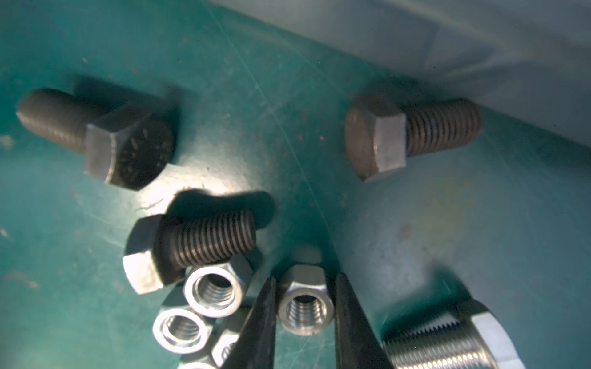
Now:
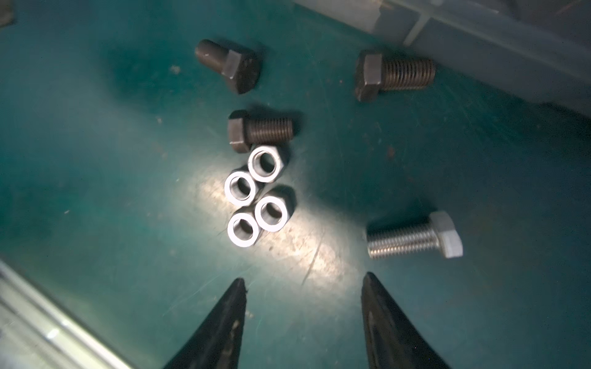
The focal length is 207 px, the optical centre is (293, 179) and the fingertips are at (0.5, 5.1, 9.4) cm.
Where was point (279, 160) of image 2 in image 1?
[236, 278]
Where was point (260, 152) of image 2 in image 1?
[201, 276]
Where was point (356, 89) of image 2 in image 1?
[350, 155]
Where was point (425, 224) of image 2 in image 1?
[462, 328]
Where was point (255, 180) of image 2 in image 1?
[203, 316]
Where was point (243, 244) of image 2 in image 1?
out of view
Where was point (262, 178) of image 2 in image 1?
[214, 311]
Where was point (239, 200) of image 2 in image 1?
[182, 347]
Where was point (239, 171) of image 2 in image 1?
[172, 309]
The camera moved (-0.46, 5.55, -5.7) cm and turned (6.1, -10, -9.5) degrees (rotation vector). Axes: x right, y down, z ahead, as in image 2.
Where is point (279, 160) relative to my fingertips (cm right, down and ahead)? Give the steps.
In image 1: (236, 278)
Lens distortion: small
Corrected for the turn = (236, 278) rotated by (-6.1, 10, 9.5) degrees = (254, 294)
Disparity in y = 294 - 160 = 134 px
Pixels from centre = 294 - 179 = 115 px
Depth = (focal length * move down - pixels from centre * move ahead) / disparity = (207 * 5.55 - 115 * (-5.7)) / 134 = (1148.85 - (-655.5)) / 134 = 1804.35 / 134 = 13.5 cm
Right of the camera = (x - centre x) * depth / focal length = (279 - 293) * 13.5 / 207 = -0.9 cm
Down from the camera = (y - centre y) * depth / focal length = (160 - 179) * 13.5 / 207 = -1.2 cm
Offset = (right, down, depth) - fingertips = (-0.9, -1.2, 13.5) - (0.5, 5.1, 9.4) = (-1.4, -6.3, 4.1) cm
Is that point where the fingertips would close? no
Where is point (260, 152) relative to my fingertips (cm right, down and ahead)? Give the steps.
In image 1: (201, 276)
Lens distortion: small
Corrected for the turn = (201, 276) rotated by (-6.1, 10, 9.5) degrees = (222, 283)
Disparity in y = 283 - 152 = 131 px
Pixels from centre = 283 - 179 = 104 px
Depth = (focal length * move down - pixels from centre * move ahead) / disparity = (207 * 5.55 - 104 * (-5.7)) / 131 = (1148.85 - (-592.8)) / 131 = 1741.65 / 131 = 13.3 cm
Right of the camera ~ -2.2 cm
Down from the camera ~ -1.6 cm
Offset = (right, down, depth) - fingertips = (-2.2, -1.6, 13.3) - (0.5, 5.1, 9.4) = (-2.7, -6.7, 3.9) cm
Is that point where the fingertips would close? no
